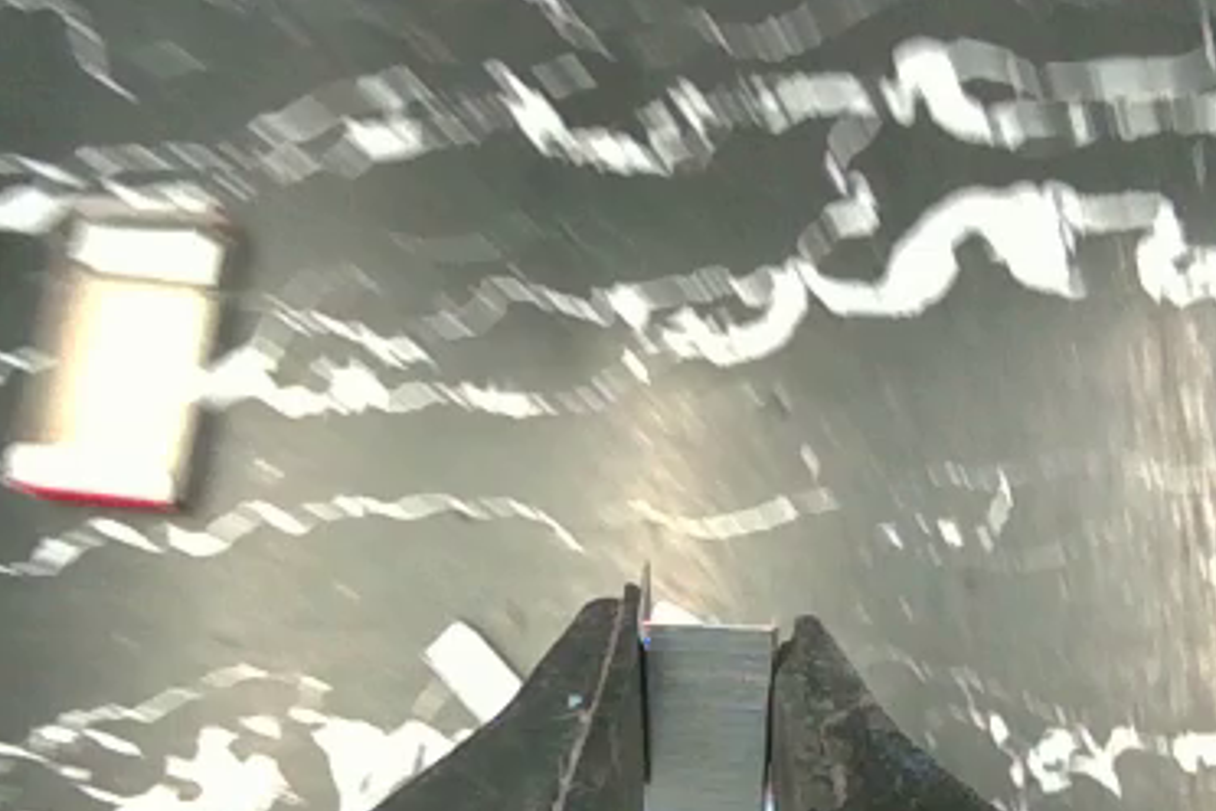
Q: How far does the small box at (135, 292) extend at its longest (millimetres)? Digits only.
A: 74
Q: I'd like the distance from the camera to the small box at (135, 292). Answer in millimetres. Digits only.
A: 356
